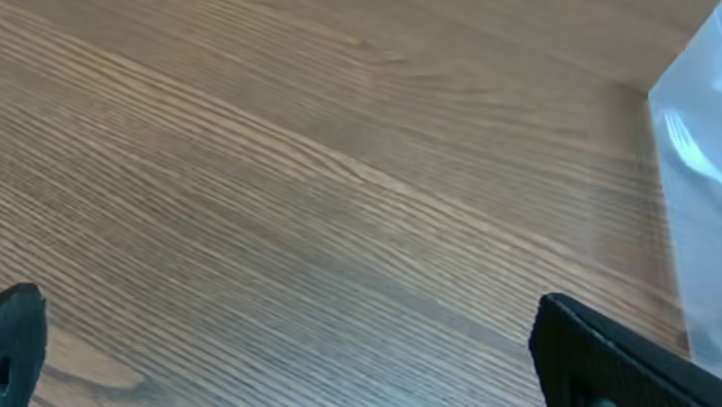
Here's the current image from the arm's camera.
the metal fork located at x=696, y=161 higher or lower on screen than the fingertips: higher
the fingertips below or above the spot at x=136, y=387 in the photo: above
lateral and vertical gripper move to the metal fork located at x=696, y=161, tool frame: right: 25.7 centimeters, down: 8.2 centimeters
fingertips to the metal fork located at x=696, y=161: 33.8 centimeters
